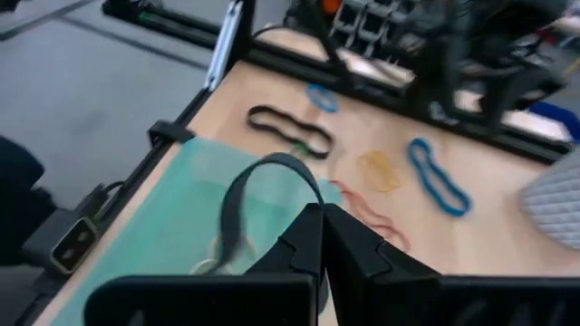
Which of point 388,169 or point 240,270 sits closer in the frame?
point 240,270

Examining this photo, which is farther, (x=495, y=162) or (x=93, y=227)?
(x=495, y=162)

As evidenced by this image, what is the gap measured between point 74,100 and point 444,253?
1715 mm

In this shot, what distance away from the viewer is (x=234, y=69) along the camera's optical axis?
1.809 ft

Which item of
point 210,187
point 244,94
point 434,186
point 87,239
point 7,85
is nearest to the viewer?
point 87,239

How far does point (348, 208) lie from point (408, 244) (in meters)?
0.090

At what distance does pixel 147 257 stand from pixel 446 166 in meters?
0.473

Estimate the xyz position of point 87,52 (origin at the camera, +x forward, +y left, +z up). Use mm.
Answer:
(1696, 1188, 652)

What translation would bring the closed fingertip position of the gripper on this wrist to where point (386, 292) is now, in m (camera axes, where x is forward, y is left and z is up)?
(-0.058, -0.006, -0.004)

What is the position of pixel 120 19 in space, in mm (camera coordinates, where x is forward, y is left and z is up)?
(572, 335, 285)

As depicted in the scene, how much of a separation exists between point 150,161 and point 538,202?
1.896 ft

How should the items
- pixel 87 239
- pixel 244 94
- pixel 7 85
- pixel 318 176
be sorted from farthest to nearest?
pixel 7 85 → pixel 244 94 → pixel 318 176 → pixel 87 239

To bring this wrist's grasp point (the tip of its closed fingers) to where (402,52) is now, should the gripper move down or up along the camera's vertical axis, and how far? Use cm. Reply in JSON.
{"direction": "up", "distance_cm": 14.1}

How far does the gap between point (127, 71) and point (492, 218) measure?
1850 mm

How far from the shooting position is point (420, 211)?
0.429 m

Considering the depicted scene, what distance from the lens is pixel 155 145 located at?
403 mm

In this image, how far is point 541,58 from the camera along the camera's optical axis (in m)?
0.304

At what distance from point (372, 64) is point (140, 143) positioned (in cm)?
114.4

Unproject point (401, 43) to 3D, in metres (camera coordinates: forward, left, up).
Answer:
(0.317, -0.120, 0.132)

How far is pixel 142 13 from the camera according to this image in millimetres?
569

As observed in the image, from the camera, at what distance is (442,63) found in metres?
0.293

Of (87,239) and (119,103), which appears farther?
(119,103)

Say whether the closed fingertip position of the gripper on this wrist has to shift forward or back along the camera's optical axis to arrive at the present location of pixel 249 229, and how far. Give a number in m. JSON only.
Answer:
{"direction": "forward", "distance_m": 0.243}

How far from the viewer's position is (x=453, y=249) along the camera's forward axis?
1.306 ft

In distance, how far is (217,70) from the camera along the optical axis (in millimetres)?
502

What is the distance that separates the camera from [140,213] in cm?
29.8

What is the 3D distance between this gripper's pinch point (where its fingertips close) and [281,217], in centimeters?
26.8
